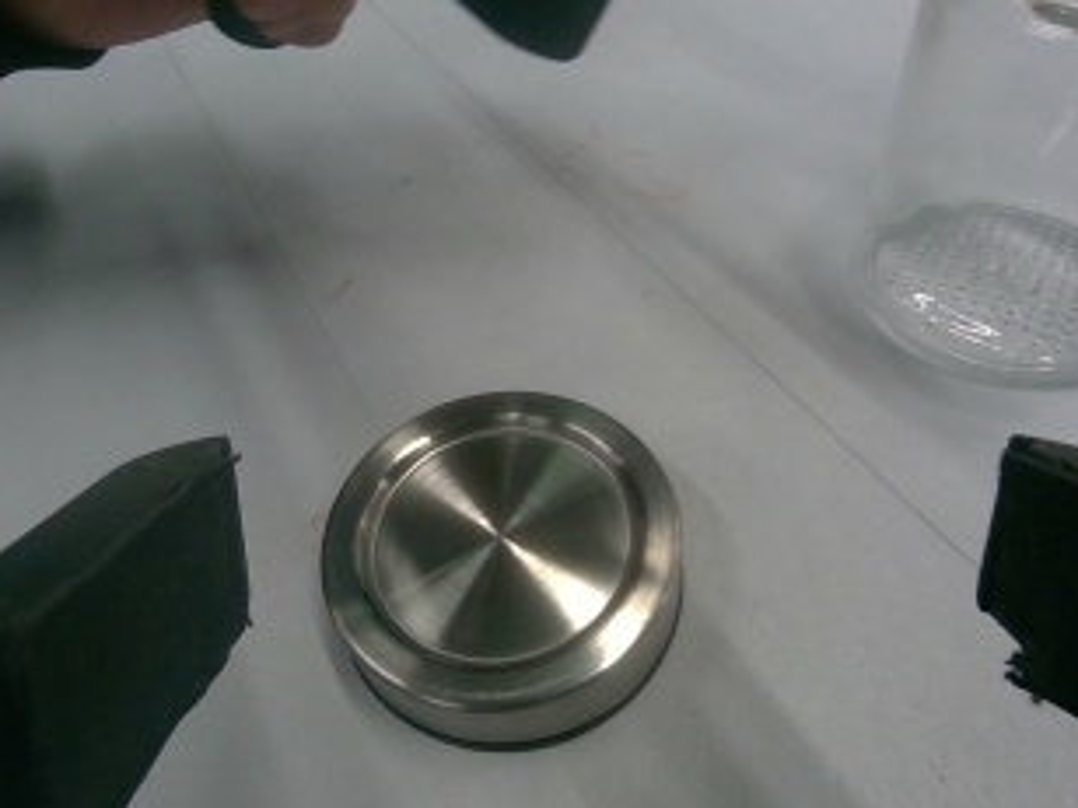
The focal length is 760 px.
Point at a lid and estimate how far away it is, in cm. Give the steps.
Pixel: (505, 561)
Endpoints: (323, 570), (680, 570)
Size in the image = 680 - 323 = 357 px
Physical size: about 6.9 cm
Distance from the camera = focal length * physical size / size in the image = 760 * 6.9 / 357 = 14.7 cm
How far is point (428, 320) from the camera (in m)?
0.217
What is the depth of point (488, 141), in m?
0.272
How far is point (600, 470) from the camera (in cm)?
15.7
